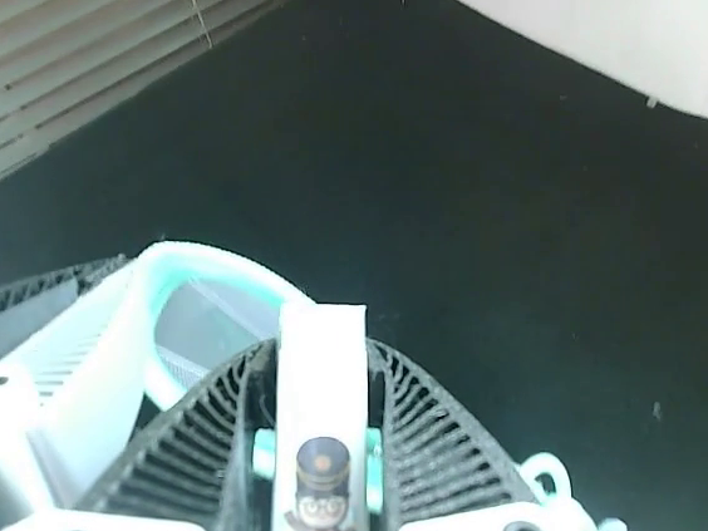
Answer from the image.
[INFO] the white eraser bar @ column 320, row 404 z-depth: 11.3 cm.
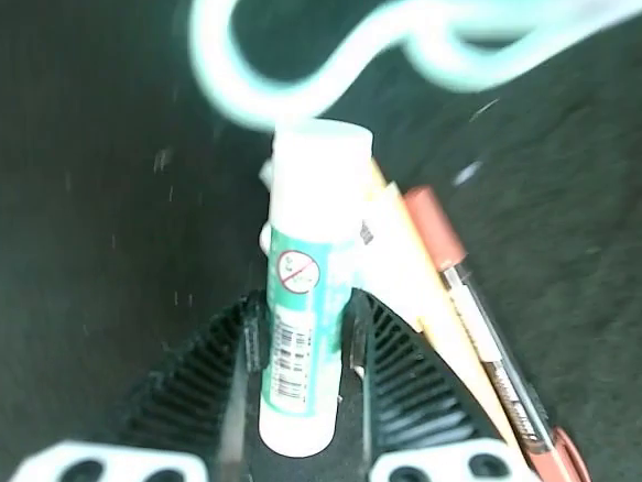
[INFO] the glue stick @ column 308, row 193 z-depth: 11.5 cm.
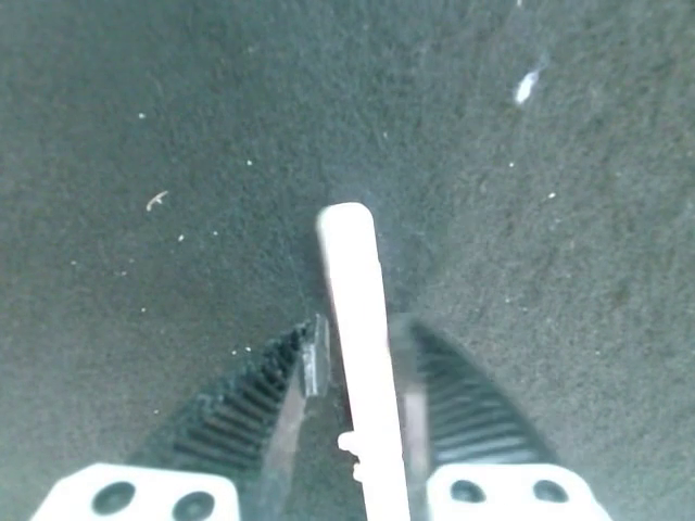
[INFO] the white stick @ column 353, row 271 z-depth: 13.7 cm.
